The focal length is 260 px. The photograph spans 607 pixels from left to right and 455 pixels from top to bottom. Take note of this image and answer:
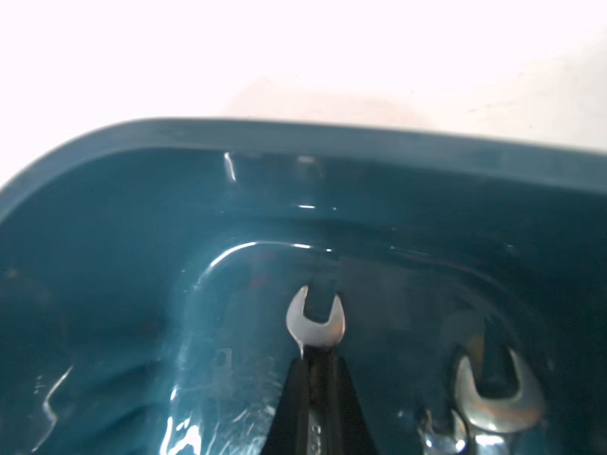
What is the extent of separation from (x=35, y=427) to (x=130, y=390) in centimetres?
2.7

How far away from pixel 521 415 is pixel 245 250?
0.372 feet

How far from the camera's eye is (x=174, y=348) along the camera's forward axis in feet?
0.37

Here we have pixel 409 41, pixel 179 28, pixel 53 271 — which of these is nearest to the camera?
pixel 53 271

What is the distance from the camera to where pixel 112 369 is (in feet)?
0.33

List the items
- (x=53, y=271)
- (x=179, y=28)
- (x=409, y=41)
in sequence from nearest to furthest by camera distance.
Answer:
1. (x=53, y=271)
2. (x=409, y=41)
3. (x=179, y=28)

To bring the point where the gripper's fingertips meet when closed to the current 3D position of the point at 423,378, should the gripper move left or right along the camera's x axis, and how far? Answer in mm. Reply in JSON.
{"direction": "right", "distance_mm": 40}

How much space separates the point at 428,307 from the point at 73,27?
216 millimetres

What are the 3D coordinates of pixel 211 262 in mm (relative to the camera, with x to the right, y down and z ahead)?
(-38, 14, 109)

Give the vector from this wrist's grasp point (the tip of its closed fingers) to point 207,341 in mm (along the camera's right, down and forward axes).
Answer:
(-45, -5, 15)

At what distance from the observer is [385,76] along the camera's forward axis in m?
0.10

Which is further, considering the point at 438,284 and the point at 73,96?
the point at 73,96

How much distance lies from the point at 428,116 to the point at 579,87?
5.4cm

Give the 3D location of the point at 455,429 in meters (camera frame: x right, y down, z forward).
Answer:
(0.054, 0.066, 0.088)

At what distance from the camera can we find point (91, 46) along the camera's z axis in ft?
0.45

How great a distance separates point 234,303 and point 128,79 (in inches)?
4.57

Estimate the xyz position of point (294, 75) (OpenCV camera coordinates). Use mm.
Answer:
(-4, -63, 113)

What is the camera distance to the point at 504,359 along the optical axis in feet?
0.29

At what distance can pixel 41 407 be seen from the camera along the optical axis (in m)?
0.08

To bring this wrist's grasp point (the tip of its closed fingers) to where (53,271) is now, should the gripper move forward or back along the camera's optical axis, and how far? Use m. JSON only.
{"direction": "back", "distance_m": 0.019}

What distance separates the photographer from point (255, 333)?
10.7cm

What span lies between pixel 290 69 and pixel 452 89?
0.224 feet

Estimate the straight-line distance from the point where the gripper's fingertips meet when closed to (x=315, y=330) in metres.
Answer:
0.01

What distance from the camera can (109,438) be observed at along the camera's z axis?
0.328 ft

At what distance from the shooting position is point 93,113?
0.431ft

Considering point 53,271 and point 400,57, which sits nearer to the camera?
point 53,271

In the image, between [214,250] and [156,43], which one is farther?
[156,43]
